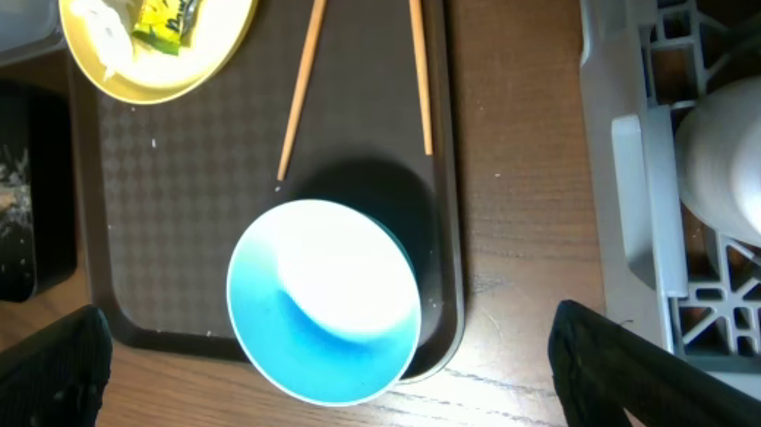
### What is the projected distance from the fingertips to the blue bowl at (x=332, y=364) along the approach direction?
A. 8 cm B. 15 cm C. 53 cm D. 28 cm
B.

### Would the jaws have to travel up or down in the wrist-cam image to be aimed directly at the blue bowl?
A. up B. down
B.

